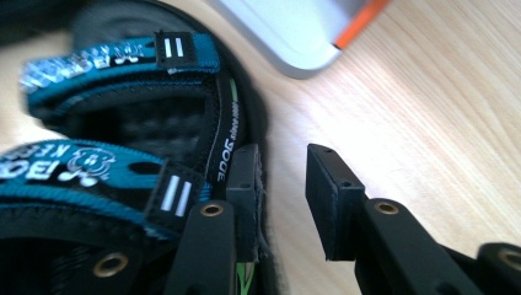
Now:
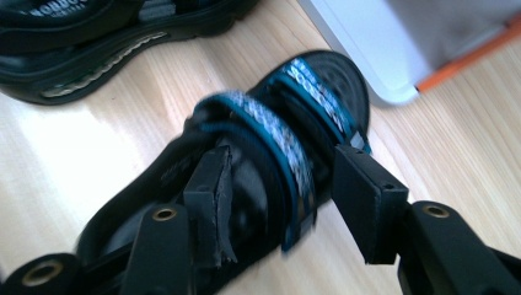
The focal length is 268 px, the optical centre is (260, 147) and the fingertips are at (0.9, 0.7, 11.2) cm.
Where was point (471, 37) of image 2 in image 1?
out of view
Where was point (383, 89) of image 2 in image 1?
[297, 56]
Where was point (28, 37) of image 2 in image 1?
out of view
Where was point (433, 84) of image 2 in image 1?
[354, 34]
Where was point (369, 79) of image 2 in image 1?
[277, 49]
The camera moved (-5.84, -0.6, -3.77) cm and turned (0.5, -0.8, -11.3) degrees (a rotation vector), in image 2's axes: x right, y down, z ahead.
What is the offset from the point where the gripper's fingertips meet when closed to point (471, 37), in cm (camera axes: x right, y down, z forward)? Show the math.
Same point in image 1: out of view, so can't triangulate
Estimated depth: about 21.8 cm
Right of the camera: about 17.4 cm
Down from the camera: about -9.0 cm
Offset = (right, down, depth) - fingertips = (17.4, -9.0, 21.8) - (0.9, 0.7, 11.2) = (16.5, -9.7, 10.6) cm
Between the fingers? no
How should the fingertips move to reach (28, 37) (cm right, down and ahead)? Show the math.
Same point in image 1: out of view, so can't triangulate
Estimated depth: about 12.5 cm
Right of the camera = (x - centre x) * depth / focal length = (28 - 260) * 12.5 / 268 = -10.8 cm
Down from the camera = (y - centre y) * depth / focal length = (37 - 147) * 12.5 / 268 = -5.1 cm
Offset = (right, down, depth) - fingertips = (-10.8, -5.1, 12.5) - (0.9, 0.7, 11.2) = (-11.7, -5.8, 1.3) cm
Between the fingers? no
